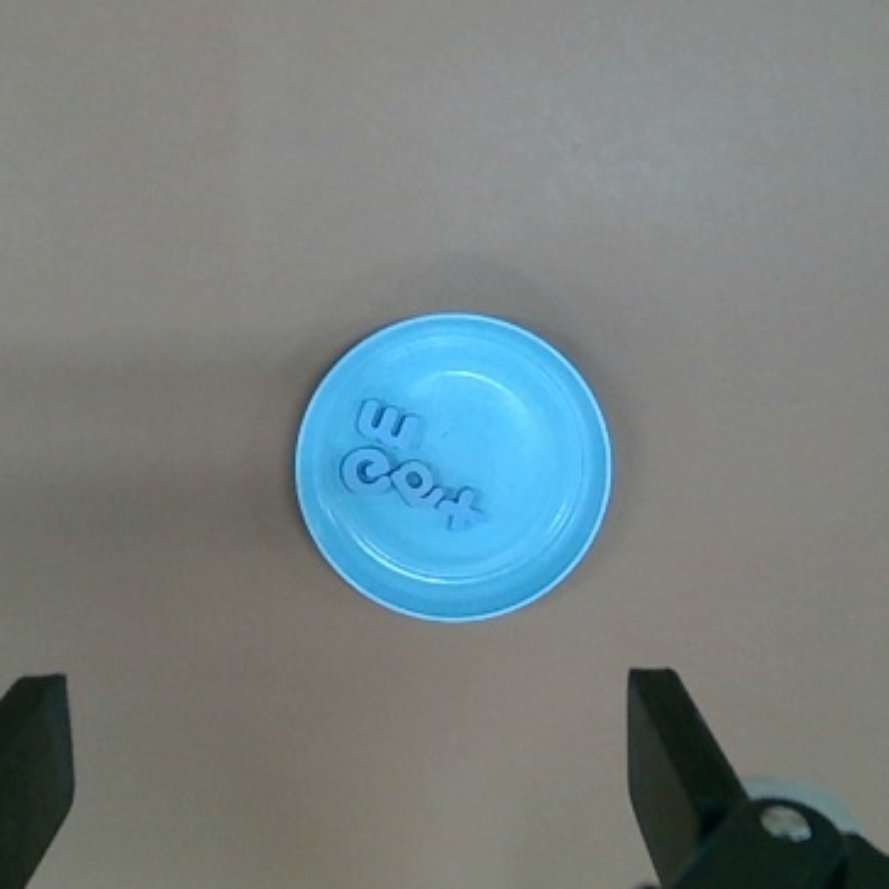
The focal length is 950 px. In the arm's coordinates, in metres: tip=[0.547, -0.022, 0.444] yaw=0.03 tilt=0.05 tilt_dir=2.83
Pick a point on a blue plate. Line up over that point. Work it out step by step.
Blue plate: pixel (450, 438)
Spot straight below the gripper: (418, 366)
Error right in the image ≈ 0.020 m
Error up in the image ≈ -0.047 m
Image right, in the arm's axes = (cos(yaw), sin(yaw)) = (cos(0.03), sin(0.03)) = (1.000, 0.030)
Image up, in the arm's axes = (-sin(yaw), cos(yaw)) = (-0.030, 1.000)
Move = error right × image right + error up × image up = 0.020 × (1.000, 0.030) + (-0.047) × (-0.030, 1.000) = (0.021, -0.046) m
New position = tip + move = (0.547, -0.022) + (0.021, -0.046) = (0.568, -0.068) m
Length of the move = √(0.021² + (-0.046)²) = 0.051 m
Lined up already (within 0.02 m)? 0.051 ≥ 0.02, so no
